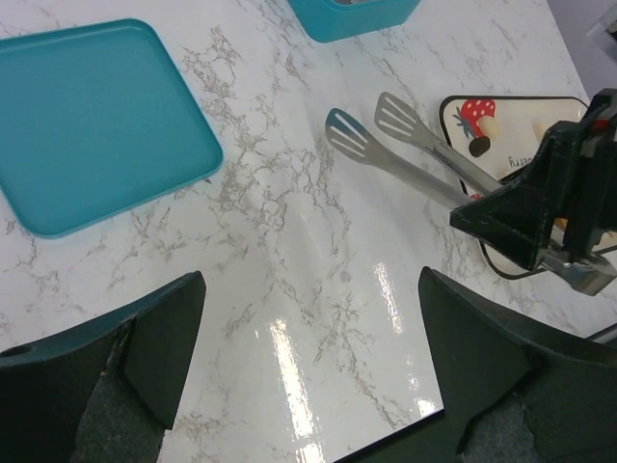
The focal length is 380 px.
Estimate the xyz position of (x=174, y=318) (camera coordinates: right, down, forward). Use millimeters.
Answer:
(-43, 27, 117)

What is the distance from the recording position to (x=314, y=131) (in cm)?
44.6

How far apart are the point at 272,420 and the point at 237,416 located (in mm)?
33

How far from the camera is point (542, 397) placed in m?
0.069

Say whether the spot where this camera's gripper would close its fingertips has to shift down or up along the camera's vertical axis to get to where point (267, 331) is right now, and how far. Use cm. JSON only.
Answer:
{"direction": "down", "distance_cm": 7.7}

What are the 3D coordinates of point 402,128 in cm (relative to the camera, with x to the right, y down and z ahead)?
(9.2, -10.7, 38.9)

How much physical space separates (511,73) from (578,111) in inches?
5.84

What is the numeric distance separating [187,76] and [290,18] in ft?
0.545

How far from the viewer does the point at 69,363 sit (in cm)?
6.8

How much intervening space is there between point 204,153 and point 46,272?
0.176m

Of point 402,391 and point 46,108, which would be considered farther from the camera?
point 402,391

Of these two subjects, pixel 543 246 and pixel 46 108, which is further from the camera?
pixel 46 108

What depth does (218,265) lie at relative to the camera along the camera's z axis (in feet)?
1.198

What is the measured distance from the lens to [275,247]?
392 millimetres

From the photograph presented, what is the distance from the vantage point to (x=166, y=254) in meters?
0.351

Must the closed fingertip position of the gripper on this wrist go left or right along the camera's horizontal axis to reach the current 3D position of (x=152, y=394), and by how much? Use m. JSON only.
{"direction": "left", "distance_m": 0.042}

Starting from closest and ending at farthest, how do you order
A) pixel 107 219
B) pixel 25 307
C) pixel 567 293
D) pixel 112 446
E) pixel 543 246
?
pixel 112 446, pixel 543 246, pixel 25 307, pixel 107 219, pixel 567 293

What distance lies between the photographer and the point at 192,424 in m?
0.323

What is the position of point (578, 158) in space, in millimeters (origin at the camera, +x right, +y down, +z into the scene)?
(158, -44, 223)

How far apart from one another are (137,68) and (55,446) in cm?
40.2

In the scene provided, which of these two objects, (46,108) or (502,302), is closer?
(46,108)

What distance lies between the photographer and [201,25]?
427mm

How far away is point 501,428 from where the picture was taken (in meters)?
0.084

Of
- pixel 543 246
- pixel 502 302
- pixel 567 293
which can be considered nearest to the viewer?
pixel 543 246

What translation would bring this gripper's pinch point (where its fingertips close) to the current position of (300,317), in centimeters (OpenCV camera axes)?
(-1.2, 6.7, 23.3)

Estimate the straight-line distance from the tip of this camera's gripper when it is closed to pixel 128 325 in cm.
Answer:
7.3

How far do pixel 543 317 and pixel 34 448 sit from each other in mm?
577
